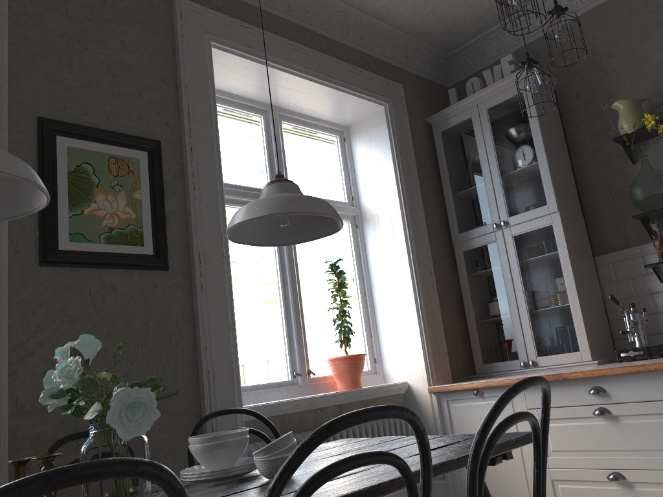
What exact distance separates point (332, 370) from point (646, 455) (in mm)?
1697

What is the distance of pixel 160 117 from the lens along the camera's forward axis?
271cm

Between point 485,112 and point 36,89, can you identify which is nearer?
point 36,89

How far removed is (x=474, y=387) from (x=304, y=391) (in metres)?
0.98

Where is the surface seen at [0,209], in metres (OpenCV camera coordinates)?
(-0.86, -0.09, 1.40)

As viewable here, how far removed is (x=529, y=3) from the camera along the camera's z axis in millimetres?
3945

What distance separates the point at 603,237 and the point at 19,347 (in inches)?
128

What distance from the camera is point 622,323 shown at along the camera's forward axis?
11.6ft

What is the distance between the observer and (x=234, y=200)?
3377 millimetres

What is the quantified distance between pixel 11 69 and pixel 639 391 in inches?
120

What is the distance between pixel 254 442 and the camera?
283 centimetres

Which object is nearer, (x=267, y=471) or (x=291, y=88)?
(x=267, y=471)

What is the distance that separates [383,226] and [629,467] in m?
2.02

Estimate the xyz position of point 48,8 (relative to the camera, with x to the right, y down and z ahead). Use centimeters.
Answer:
(-132, -103, 246)

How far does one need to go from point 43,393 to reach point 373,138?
3112 mm

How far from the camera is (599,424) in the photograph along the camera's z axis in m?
2.80

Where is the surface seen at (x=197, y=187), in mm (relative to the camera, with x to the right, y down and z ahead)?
(-753, -291, 2725)

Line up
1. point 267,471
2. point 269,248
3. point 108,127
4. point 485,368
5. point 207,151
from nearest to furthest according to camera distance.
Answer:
point 267,471 → point 108,127 → point 207,151 → point 485,368 → point 269,248

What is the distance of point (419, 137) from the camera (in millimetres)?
4183

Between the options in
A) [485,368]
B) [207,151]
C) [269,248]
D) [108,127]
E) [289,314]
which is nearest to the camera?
[108,127]

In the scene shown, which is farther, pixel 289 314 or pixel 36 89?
pixel 289 314

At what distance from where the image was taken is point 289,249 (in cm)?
354

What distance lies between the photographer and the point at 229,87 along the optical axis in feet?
11.3
